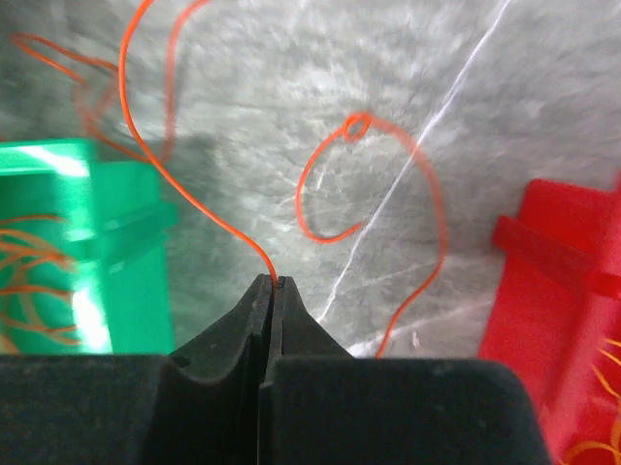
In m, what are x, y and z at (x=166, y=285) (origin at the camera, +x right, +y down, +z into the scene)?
(-0.075, 0.027, 0.214)

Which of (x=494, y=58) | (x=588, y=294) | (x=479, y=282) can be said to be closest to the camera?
(x=588, y=294)

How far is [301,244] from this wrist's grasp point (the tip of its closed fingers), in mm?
63

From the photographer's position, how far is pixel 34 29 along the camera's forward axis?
19.0cm

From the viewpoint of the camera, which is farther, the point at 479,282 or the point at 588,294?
the point at 479,282

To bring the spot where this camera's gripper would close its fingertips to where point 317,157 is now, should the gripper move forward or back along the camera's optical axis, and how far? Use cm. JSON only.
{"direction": "forward", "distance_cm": 5.1}

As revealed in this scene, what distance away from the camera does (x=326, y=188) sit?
0.20 m

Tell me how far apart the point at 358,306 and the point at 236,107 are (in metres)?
0.12

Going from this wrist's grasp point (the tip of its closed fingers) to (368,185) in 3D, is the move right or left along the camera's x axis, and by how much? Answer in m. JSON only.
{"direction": "right", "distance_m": 0.040}

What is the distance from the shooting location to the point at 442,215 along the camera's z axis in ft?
0.67

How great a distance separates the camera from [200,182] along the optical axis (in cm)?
20.4

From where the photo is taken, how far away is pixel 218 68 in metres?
0.19

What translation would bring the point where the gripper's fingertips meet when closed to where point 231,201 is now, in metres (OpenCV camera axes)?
(-0.026, -0.033, 0.057)

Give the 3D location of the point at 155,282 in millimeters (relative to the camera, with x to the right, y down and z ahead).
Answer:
(-74, 24, 196)

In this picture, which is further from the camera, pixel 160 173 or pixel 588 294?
pixel 160 173

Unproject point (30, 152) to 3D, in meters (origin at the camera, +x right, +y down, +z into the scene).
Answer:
(-0.087, -0.025, 0.125)

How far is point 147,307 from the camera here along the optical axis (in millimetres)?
186

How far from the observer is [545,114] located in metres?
0.19

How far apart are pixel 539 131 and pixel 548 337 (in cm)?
9.6

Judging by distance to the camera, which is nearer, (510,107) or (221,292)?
(510,107)

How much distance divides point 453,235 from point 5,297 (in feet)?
0.78

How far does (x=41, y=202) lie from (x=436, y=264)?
0.662 ft

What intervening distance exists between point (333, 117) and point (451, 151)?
0.187 ft

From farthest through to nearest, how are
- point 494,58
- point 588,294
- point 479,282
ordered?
point 479,282, point 494,58, point 588,294

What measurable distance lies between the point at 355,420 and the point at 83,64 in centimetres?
21.8

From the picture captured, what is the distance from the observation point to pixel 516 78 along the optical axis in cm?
19.0

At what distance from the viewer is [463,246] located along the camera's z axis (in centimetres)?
20.7
